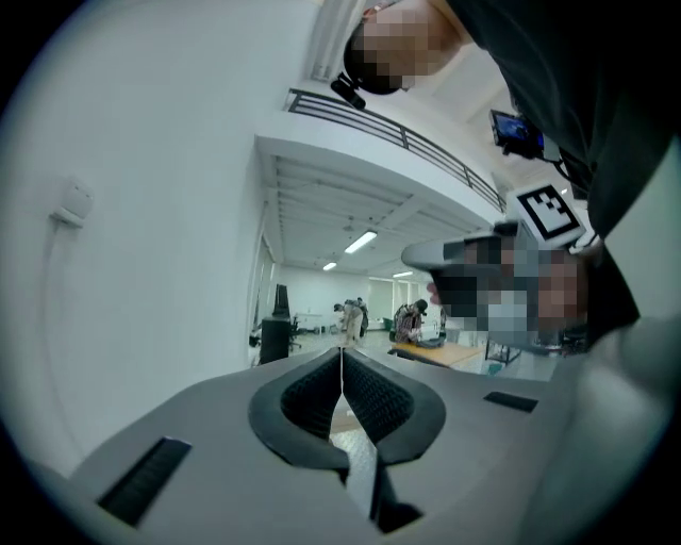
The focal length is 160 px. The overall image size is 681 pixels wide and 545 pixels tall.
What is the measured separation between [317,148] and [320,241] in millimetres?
2918

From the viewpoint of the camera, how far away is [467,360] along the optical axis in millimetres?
1490

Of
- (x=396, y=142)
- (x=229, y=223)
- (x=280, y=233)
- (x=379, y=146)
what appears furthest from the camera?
(x=280, y=233)

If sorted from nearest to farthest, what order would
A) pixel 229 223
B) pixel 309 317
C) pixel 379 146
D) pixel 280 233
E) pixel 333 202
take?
pixel 229 223, pixel 379 146, pixel 333 202, pixel 280 233, pixel 309 317

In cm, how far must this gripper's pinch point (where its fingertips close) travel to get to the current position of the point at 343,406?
221.2

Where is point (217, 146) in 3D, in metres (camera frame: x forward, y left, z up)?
(0.596, 0.645, 0.662)

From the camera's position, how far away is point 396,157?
1.400m

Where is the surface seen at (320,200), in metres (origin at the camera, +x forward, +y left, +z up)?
(2.308, 0.284, 1.071)

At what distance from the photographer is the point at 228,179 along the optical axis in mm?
846

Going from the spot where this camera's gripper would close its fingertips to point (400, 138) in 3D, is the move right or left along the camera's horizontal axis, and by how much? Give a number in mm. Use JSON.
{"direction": "right", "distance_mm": 824}

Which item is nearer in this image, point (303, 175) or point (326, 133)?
point (326, 133)

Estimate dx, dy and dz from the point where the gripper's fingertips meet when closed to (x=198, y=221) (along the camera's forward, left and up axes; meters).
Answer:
(0.522, 0.713, 0.300)

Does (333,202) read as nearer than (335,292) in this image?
Yes

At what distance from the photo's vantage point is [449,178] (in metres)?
1.676

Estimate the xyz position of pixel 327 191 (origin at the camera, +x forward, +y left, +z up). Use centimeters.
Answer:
(207.8, 17.1, 110.8)

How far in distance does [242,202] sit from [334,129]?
1087 mm

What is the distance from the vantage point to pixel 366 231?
2.671 metres

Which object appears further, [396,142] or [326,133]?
[396,142]

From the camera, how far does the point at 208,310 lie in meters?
0.829

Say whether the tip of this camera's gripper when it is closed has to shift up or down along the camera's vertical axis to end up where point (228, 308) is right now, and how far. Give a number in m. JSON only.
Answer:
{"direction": "down", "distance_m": 0.262}

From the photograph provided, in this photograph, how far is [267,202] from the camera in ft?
6.810

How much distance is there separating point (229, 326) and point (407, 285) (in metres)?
6.856

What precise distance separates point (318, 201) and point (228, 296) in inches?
72.24

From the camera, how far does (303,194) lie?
85.02 inches

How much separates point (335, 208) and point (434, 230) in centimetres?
206.0

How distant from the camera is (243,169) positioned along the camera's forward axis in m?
1.029

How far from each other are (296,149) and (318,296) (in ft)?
17.629
